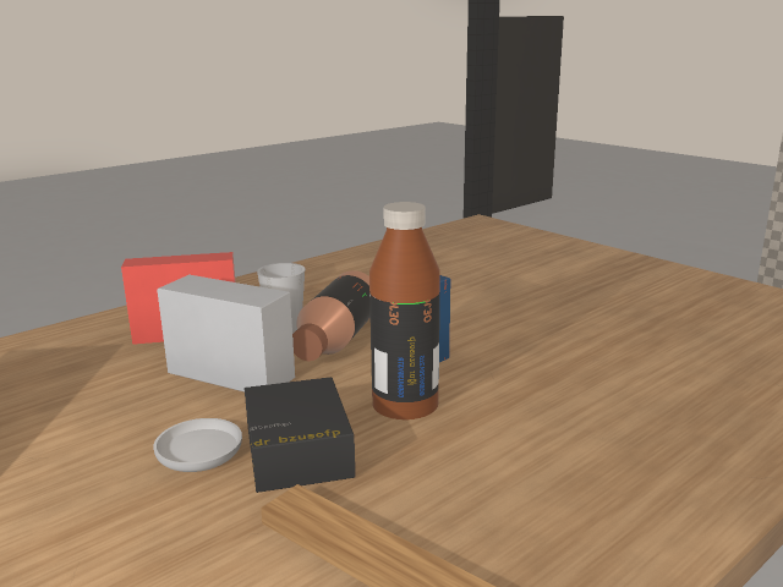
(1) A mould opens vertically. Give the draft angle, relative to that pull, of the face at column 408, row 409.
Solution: Around 0 degrees
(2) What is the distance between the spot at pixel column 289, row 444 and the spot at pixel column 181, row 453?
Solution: Around 3.8 inches
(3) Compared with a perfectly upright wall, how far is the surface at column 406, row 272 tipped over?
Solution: Around 23 degrees
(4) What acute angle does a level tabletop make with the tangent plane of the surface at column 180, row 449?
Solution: Around 0 degrees
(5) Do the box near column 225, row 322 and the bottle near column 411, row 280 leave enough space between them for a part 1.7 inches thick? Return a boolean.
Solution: True
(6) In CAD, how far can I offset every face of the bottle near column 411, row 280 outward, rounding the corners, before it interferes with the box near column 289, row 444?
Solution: Around 1.3 inches
